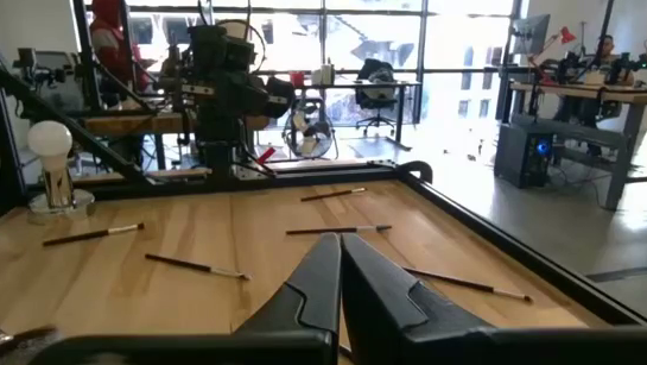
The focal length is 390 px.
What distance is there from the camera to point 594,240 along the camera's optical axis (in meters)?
2.381

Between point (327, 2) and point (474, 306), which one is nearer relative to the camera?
point (474, 306)

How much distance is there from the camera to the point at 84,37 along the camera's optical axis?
1648mm

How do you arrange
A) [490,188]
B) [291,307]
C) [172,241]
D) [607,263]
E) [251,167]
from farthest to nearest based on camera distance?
1. [490,188]
2. [607,263]
3. [251,167]
4. [172,241]
5. [291,307]

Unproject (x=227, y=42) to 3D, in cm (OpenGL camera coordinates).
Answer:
(-15.3, 22.2, -60.9)

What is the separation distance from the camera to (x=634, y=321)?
35.4cm

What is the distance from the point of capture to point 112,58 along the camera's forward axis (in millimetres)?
2266

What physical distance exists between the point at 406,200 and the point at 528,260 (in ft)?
0.824

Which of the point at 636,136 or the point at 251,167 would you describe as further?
the point at 636,136

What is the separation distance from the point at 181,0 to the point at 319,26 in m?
1.621

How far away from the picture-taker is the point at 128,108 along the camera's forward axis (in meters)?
1.754

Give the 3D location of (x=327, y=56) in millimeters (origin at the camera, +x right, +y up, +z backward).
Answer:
(39, 1505, -4642)

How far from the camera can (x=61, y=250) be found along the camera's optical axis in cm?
50.8

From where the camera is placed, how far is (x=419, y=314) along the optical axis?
63mm

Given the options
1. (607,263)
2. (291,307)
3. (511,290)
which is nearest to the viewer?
(291,307)

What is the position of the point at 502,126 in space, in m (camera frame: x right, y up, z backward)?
(1.626, 0.507, -3.566)

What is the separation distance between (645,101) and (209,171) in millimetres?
3123

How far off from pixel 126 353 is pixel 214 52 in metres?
0.631

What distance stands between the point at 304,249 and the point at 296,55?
4.352 meters

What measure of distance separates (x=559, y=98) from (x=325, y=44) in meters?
2.518

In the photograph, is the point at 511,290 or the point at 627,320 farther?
the point at 511,290

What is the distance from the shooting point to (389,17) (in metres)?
4.655

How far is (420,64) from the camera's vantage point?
4.795 meters
